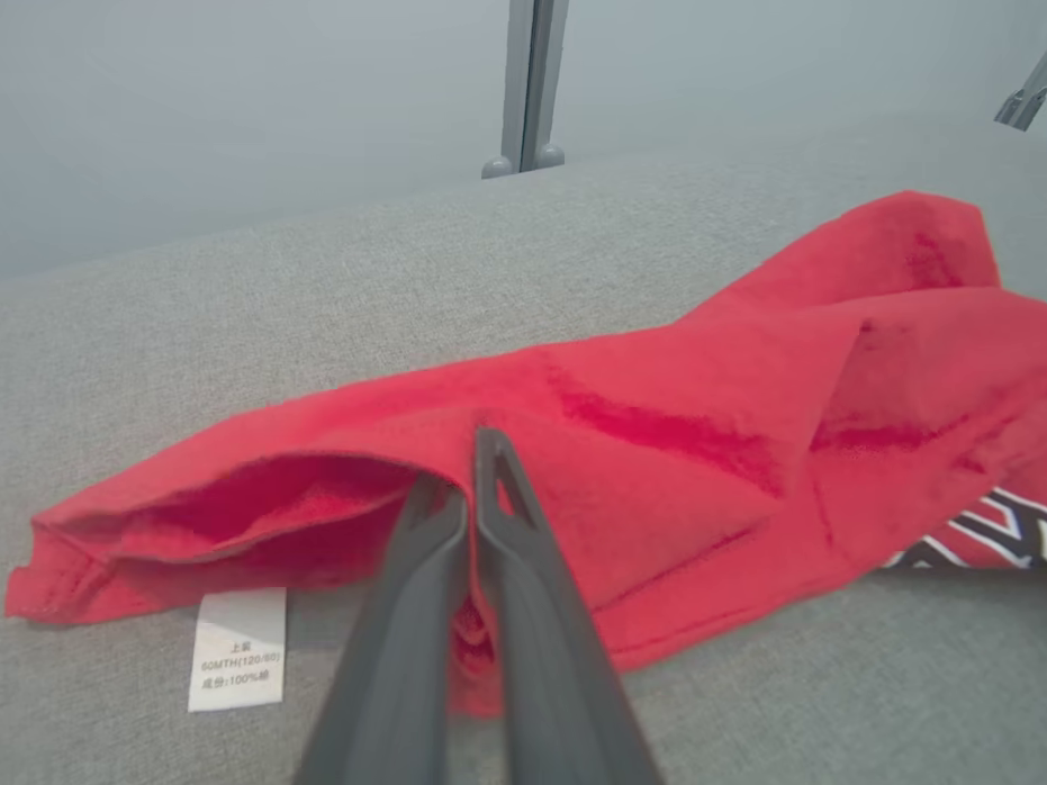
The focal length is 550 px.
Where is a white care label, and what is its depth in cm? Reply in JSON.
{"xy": [240, 648], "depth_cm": 15.8}
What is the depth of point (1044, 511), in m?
0.160
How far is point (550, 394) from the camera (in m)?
0.168
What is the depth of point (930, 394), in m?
0.177
